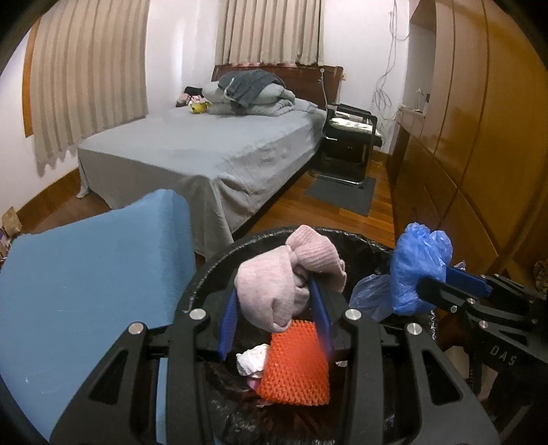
Input: Assess if the lined bin seen at (219, 260) is at a larger distance from the camera than the spot at (108, 178). Yes or no?
Output: No.
Input: Tell me how far into the scene the pink sock seen at (274, 287) sits, measured from the camera.
Output: 96 millimetres from the camera.
Input: Which one is less deep in the scene, the spot at (207, 188) or the spot at (273, 63)?
Output: That's the spot at (207, 188).
Input: Kindly provide the distance between the pink sock seen at (274, 287) and the lined bin seen at (219, 260).
Output: 202 millimetres or so.
